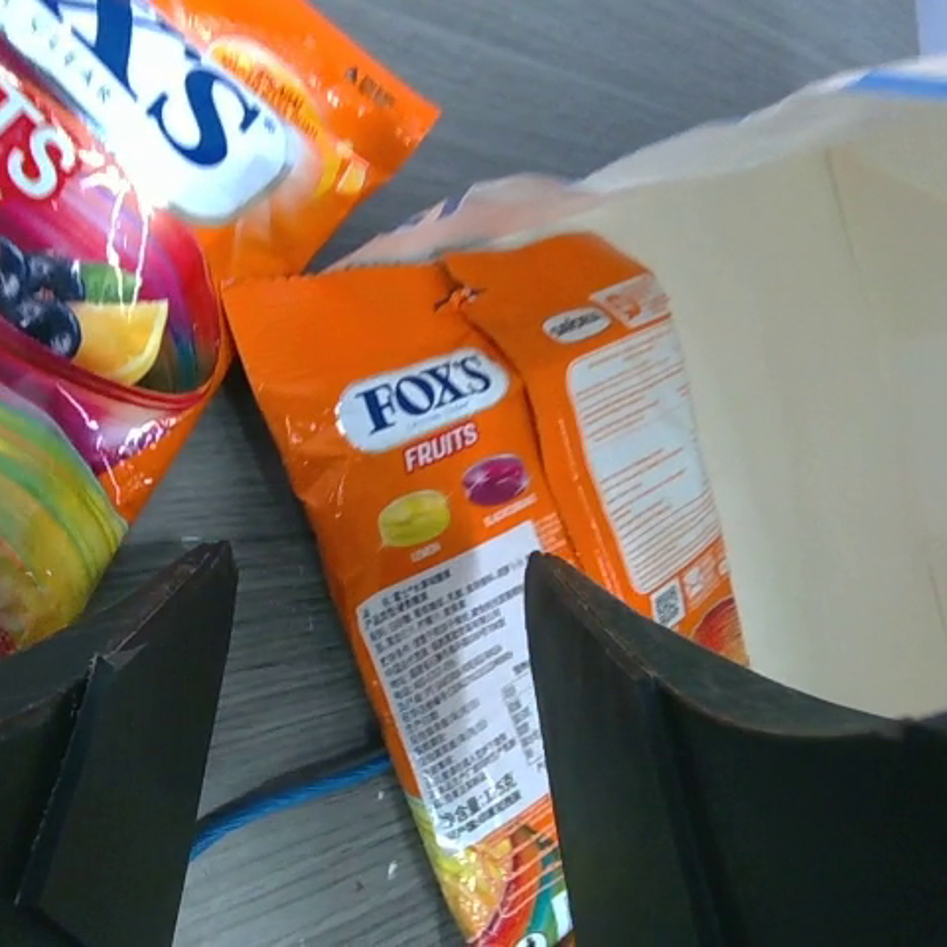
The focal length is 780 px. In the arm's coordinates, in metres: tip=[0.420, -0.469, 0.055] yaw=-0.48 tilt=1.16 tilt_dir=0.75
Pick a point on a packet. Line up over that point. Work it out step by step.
Packet: at (515, 423)
Spot straight below the gripper: (349, 566)
Gap right in the picture ≈ 0.040 m
Gap up in the picture ≈ 0.033 m
Picture right, in the arm's axes = (cos(yaw), sin(yaw)) = (cos(-0.48), sin(-0.48)) = (0.887, -0.462)
Picture up, in the arm's axes = (-sin(yaw), cos(yaw)) = (0.462, 0.887)
Move = gap right * picture right + gap up * picture up = 0.040 * (0.887, -0.462) + 0.033 * (0.462, 0.887) = (0.051, 0.011) m
New position = tip + move = (0.420, -0.469) + (0.051, 0.011) = (0.471, -0.458) m
Distance to move = sqrt(0.051^2 + 0.011^2) = 0.052 m
Already lined up (within 0.02 m)? 0.052 >= 0.02, so no
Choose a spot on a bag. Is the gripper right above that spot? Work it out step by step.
Bag: at (827, 237)
Spot straight below the gripper: (349, 566)
Gap right in the picture ≈ 0.236 m
Gap up in the picture ≈ 0.143 m
Picture right, in the arm's axes = (cos(yaw), sin(yaw)) = (cos(-0.48), sin(-0.48)) = (0.887, -0.462)
Picture up, in the arm's axes = (-sin(yaw), cos(yaw)) = (0.462, 0.887)
Move = gap right * picture right + gap up * picture up = 0.236 * (0.887, -0.462) + 0.143 * (0.462, 0.887) = (0.275, 0.018) m
New position = tip + move = (0.420, -0.469) + (0.275, 0.018) = (0.695, -0.451) m
Distance to move = sqrt(0.275^2 + 0.018^2) = 0.276 m
Lined up (within 0.02 m)? 0.276 >= 0.02, so no
